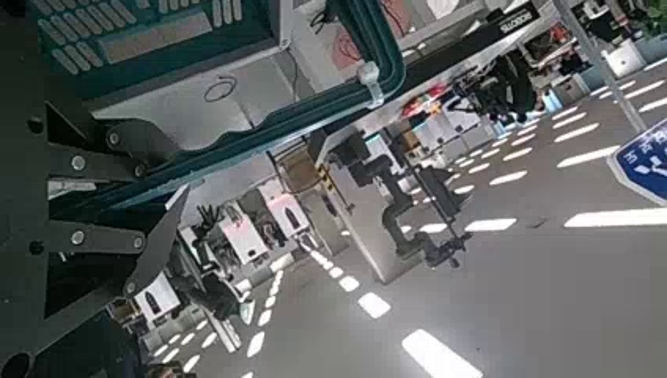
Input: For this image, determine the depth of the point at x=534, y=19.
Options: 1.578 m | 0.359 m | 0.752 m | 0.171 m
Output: 1.578 m
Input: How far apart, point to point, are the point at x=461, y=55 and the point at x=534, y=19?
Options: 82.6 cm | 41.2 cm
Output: 41.2 cm
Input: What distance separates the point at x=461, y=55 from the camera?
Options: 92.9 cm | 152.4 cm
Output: 152.4 cm
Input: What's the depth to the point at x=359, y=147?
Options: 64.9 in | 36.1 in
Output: 64.9 in
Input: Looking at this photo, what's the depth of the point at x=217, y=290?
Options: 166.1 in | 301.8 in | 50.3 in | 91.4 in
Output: 91.4 in
